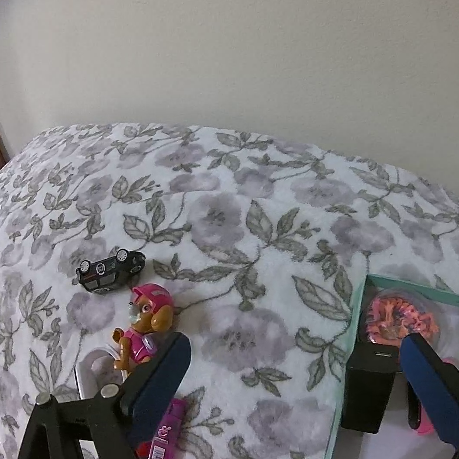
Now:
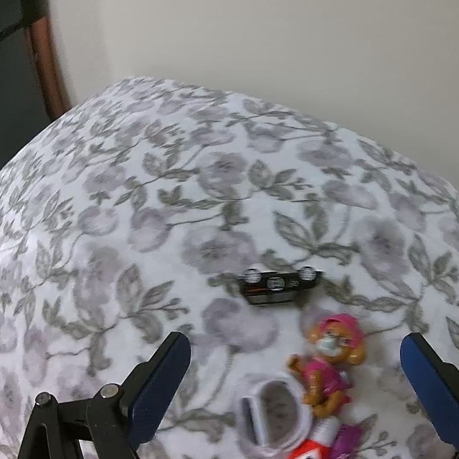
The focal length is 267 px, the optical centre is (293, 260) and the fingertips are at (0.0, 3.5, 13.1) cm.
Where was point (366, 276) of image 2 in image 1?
[195, 251]
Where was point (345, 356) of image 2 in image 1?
[147, 322]
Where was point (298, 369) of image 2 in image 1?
[120, 341]
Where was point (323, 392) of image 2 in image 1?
[134, 358]
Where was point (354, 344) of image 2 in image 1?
[153, 310]
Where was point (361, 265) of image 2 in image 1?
[191, 242]
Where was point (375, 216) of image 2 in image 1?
[210, 194]
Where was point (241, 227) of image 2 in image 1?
[98, 234]
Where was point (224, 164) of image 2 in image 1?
[96, 186]
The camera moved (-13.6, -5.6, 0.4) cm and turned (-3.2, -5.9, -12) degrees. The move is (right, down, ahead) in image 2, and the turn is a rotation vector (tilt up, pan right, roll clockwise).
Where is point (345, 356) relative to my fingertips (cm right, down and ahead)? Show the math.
In image 1: (147, 322)
Lens distortion: too large to triangulate
Depth by eye ~ 18.3 cm
Right of the camera ~ 3.8 cm
Down from the camera ~ 6.9 cm
Offset = (right, down, depth) - fingertips = (3.8, 6.9, 18.3) - (0.0, 3.5, 13.1) = (3.8, 3.4, 5.2) cm
Between the fingers? no
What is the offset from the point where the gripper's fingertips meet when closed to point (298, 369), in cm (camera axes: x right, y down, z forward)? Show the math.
In image 1: (120, 341)
Lens distortion: too large to triangulate
Depth by eye ~ 19.2 cm
Right of the camera ~ 0.4 cm
Down from the camera ~ 8.3 cm
Offset = (right, down, depth) - fingertips = (0.4, 8.3, 19.2) - (0.0, 3.5, 13.1) = (0.4, 4.8, 6.1) cm
Between the fingers? no
